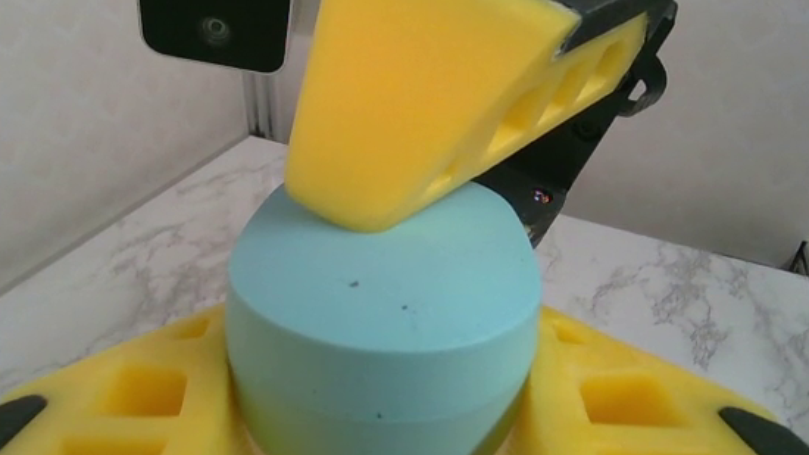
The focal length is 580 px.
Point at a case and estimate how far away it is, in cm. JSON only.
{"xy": [381, 364], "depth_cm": 5.7}
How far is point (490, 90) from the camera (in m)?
0.07
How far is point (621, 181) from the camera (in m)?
0.72
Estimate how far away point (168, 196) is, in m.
0.71
